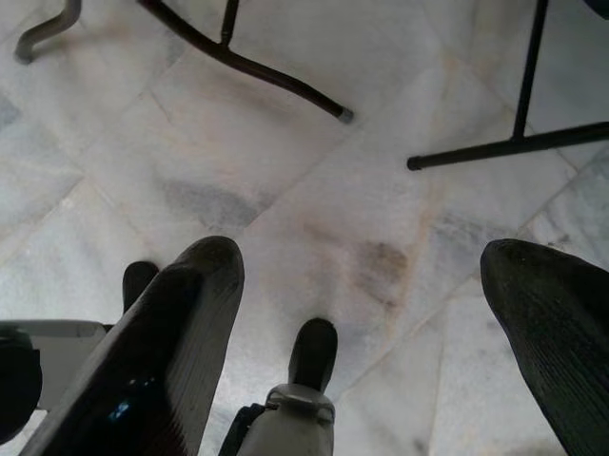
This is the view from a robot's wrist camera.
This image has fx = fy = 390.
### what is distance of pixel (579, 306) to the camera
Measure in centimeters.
That's 6.4 cm.

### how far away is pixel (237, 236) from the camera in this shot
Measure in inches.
The camera is 26.5 in from pixel (237, 236).

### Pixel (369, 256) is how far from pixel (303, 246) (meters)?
It's about 0.115 m.

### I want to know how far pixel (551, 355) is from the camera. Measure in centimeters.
Somewhere near 7.2 cm.

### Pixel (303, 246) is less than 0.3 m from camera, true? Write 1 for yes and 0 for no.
0

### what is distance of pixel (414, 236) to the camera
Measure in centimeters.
The depth is 65.8 cm.

